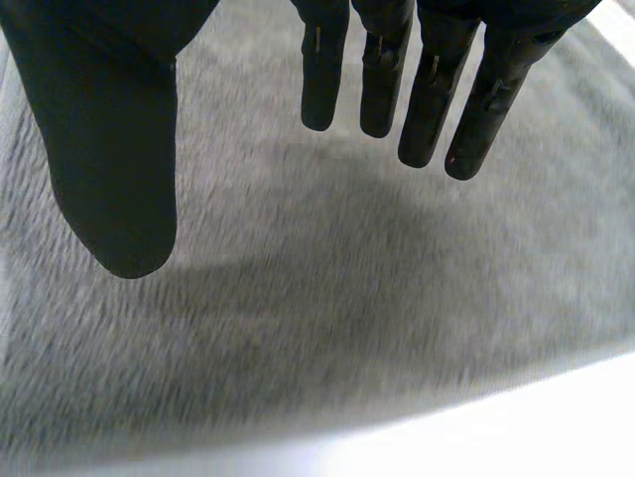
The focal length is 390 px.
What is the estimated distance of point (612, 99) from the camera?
359 mm

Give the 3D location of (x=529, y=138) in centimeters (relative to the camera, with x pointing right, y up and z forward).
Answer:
(15.4, 6.9, 27.7)

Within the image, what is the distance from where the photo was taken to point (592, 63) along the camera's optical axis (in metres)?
0.402

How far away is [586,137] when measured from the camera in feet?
0.994

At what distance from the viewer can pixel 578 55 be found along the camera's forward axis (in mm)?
402

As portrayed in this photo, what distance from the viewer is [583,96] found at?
342 millimetres

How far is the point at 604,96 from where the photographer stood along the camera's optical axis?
1.172 ft

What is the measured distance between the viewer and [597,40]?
1.500ft

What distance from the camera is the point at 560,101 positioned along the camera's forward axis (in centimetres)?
32.2

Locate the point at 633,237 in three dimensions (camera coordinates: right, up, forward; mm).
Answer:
(203, -1, 246)

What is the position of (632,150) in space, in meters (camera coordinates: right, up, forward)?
(0.257, 0.068, 0.312)

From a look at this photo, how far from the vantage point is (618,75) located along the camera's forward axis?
408 millimetres
